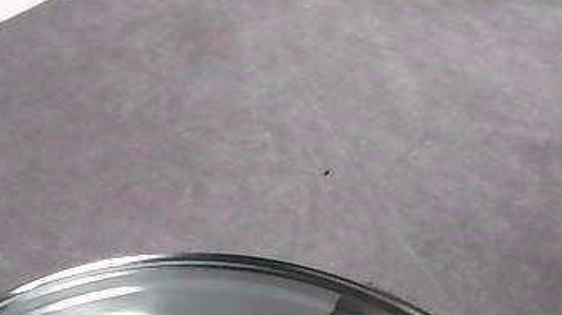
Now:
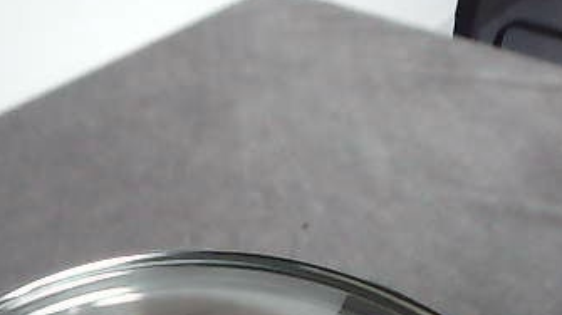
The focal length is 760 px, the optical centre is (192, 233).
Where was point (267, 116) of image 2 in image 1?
[274, 42]
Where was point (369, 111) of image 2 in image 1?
[392, 35]
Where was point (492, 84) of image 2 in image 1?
[529, 3]
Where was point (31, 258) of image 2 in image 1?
[0, 217]
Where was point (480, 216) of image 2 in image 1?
[530, 157]
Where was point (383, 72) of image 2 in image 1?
out of view
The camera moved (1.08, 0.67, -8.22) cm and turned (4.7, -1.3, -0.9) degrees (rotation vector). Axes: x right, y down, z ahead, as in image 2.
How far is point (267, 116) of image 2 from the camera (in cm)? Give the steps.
Same point in image 1: (274, 42)
Lens distortion: small
With the camera's turn undone = (274, 42) rotated by (-4.7, 1.3, 0.9) degrees = (292, 108)
Parallax in x = 292 - 267 = 25 px
Pixels from centre = 292 - 192 = 100 px
Depth = (focal length * move right - pixels from centre * move ahead) / parallax = (760 * 1.08 - 100 * (-8.22)) / 25 = (820.8 - (-822)) / 25 = 1642.8 / 25 = 65.7 cm
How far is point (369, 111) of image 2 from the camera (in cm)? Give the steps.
Same point in image 1: (392, 35)
Lens distortion: small
With the camera's turn undone = (392, 35) rotated by (-4.7, 1.3, 0.9) degrees = (409, 103)
Parallax in x = 409 - 369 = 40 px
Pixels from centre = 409 - 192 = 217 px
Depth = (focal length * move right - pixels from centre * move ahead) / parallax = (760 * 1.08 - 217 * (-8.22)) / 40 = (820.8 - (-1783.74)) / 40 = 2604.54 / 40 = 65.1 cm
